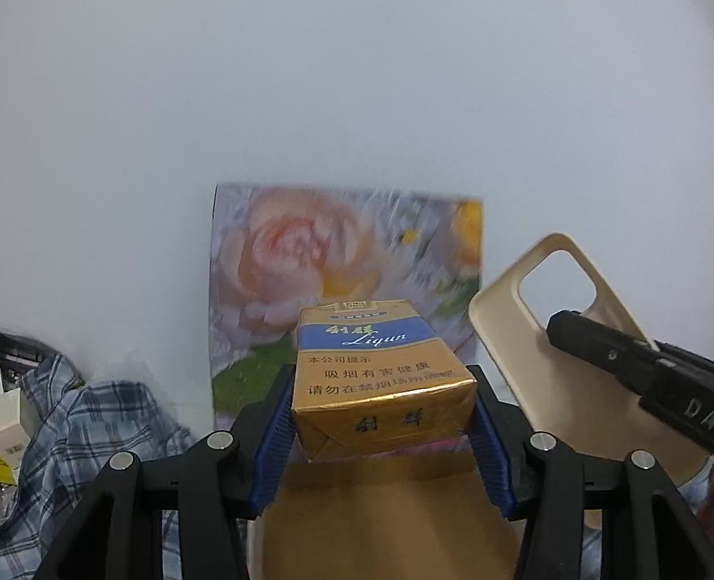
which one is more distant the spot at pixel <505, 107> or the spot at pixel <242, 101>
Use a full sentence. Comparing the spot at pixel <505, 107> with the spot at pixel <242, 101>, the object at greater depth is the spot at pixel <505, 107>.
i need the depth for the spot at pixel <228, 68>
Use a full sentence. Along the camera's viewing axis, the spot at pixel <228, 68> is 33.3 cm out.
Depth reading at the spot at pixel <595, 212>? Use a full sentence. The spot at pixel <595, 212> sits 48.6 cm from the camera.
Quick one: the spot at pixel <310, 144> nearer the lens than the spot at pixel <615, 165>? Yes.
